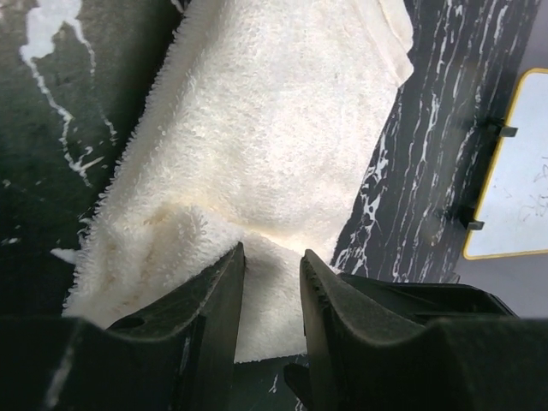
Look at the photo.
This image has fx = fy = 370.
Which of the spot at pixel column 168, row 318 and the cream-white towel seen at column 259, row 128 is at the greater distance from the camera?
a) the spot at pixel column 168, row 318
b) the cream-white towel seen at column 259, row 128
b
Which of the spot at pixel column 473, row 336 and the spot at pixel column 479, row 238 is at the greater distance from the camera?
a) the spot at pixel column 479, row 238
b) the spot at pixel column 473, row 336
a
Which of the spot at pixel column 528, row 117 and the spot at pixel column 255, row 382 is at the greater distance from the camera?
a) the spot at pixel column 255, row 382
b) the spot at pixel column 528, row 117
b
Which of the spot at pixel column 54, row 235 and the spot at pixel column 509, row 163 is at the greater distance from the camera?
a) the spot at pixel column 54, row 235
b) the spot at pixel column 509, row 163
b
